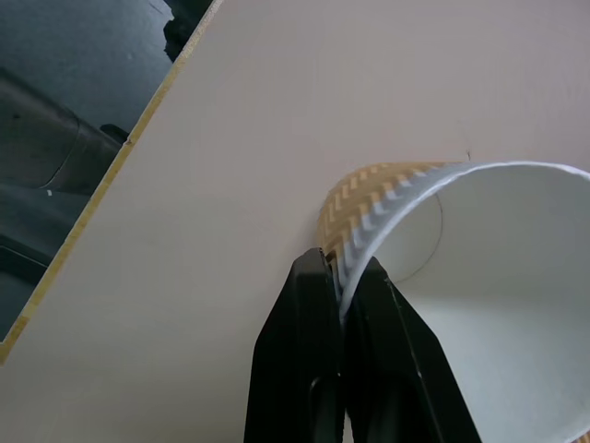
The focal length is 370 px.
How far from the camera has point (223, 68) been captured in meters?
0.163

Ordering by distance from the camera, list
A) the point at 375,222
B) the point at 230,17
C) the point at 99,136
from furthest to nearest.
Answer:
the point at 99,136, the point at 230,17, the point at 375,222

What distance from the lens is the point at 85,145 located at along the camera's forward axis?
1.069ft

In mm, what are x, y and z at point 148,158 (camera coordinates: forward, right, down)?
(161, -63, -28)

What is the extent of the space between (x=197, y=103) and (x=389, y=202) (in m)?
0.118

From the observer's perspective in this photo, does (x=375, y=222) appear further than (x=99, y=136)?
No

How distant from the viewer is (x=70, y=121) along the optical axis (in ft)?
1.040

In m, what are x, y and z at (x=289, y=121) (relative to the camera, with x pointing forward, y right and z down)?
(0.171, 0.000, -0.047)

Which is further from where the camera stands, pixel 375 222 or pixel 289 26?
pixel 289 26

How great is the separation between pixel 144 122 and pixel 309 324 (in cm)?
13.4

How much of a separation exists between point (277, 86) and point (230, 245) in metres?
0.077

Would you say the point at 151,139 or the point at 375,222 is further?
the point at 151,139

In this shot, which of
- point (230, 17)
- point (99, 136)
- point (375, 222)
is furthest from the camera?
point (99, 136)

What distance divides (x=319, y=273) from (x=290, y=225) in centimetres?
10.5

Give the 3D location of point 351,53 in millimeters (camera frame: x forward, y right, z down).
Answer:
(173, 29, -80)

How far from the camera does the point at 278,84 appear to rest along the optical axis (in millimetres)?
169

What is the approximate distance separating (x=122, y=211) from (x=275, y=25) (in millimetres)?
109

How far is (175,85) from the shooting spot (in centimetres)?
16.0

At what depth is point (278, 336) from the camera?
63mm

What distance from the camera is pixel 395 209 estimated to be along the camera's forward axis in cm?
7.2

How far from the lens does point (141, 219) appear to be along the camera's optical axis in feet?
0.538

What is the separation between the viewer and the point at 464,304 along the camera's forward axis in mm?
125
